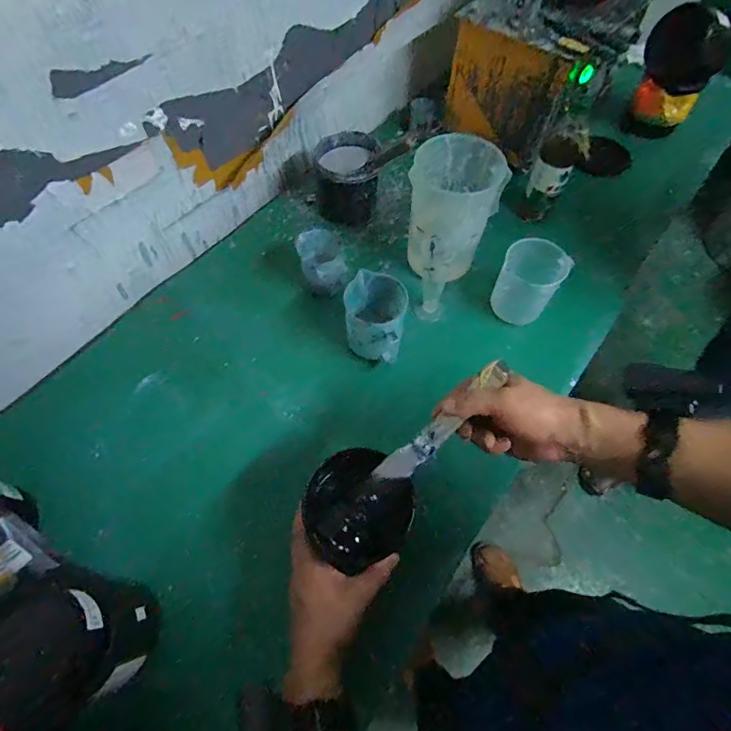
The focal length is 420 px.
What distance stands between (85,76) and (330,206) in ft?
1.391

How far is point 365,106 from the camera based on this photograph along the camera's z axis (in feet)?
3.017

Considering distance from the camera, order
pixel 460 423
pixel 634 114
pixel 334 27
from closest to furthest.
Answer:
pixel 460 423 → pixel 334 27 → pixel 634 114

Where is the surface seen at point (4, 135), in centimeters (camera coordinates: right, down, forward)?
(-42.1, -26.8, 49.3)

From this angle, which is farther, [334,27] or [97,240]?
[334,27]

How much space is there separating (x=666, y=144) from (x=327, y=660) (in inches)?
46.24

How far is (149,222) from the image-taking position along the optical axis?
0.700 metres

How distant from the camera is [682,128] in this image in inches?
36.36

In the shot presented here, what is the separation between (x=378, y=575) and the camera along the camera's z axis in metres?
0.459

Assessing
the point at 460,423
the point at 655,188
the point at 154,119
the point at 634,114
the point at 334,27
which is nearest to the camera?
the point at 460,423

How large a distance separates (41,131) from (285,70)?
1.331 ft

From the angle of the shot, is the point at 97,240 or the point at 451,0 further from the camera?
the point at 451,0

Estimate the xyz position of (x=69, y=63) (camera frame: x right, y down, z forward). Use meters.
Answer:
(-0.351, -0.358, 0.502)

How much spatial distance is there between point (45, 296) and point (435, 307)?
0.608 meters

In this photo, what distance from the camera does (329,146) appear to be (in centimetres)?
78.4

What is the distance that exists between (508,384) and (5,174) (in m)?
0.638

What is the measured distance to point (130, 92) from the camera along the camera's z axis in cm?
57.1

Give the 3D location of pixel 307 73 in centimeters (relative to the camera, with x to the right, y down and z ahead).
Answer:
(-10.6, -53.0, 76.8)

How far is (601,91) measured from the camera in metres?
0.924

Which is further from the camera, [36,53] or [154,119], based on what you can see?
[154,119]

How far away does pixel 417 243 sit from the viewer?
2.256 ft

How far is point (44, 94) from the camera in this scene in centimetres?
50.0

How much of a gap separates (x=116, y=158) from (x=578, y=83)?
794 millimetres
